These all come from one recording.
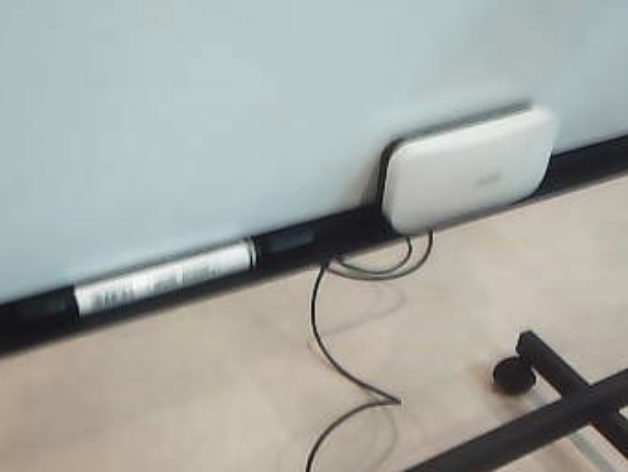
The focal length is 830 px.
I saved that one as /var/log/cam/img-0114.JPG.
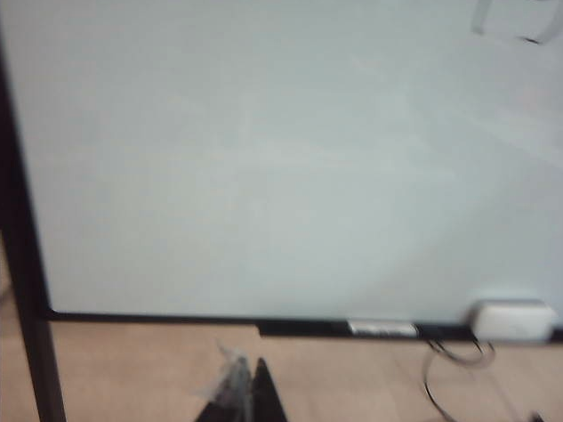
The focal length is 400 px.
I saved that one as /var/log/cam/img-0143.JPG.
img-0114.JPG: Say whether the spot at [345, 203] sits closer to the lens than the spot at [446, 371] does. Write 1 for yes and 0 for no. 1
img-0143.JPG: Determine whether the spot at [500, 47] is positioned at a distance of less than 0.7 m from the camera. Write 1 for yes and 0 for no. 1
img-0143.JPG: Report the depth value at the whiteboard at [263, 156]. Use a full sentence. In camera coordinates, the whiteboard at [263, 156] has a depth of 0.50 m.
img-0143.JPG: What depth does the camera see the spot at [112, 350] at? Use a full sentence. Seen from the camera, the spot at [112, 350] lies at a depth of 1.38 m.
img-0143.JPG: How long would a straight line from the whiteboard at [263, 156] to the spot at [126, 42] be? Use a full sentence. The vector from the whiteboard at [263, 156] to the spot at [126, 42] has a length of 0.19 m.
